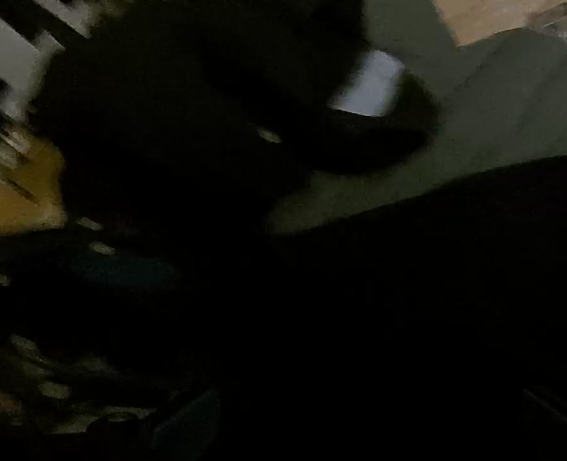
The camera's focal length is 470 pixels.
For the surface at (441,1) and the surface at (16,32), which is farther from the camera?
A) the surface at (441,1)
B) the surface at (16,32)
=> B) the surface at (16,32)
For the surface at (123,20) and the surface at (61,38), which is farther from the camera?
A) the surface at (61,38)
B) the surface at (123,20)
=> A) the surface at (61,38)
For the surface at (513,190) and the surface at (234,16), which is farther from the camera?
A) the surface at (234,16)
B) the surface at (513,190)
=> A) the surface at (234,16)
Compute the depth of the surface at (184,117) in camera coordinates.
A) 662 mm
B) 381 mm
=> B) 381 mm
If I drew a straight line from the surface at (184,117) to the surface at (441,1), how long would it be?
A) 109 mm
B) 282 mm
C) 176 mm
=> B) 282 mm
